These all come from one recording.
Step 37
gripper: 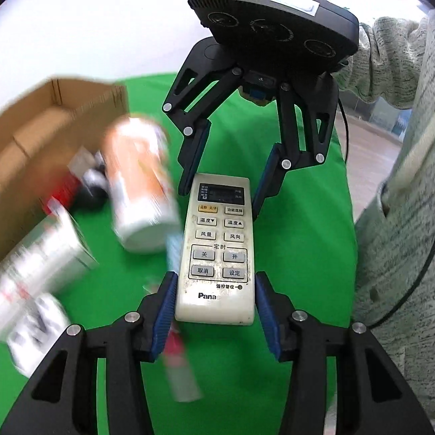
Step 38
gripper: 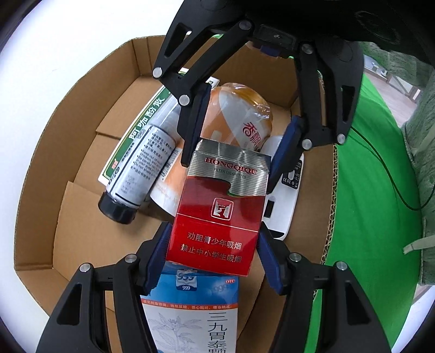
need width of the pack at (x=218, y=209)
4.7 centimeters

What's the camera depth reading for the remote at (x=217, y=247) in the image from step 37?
12.3 centimeters

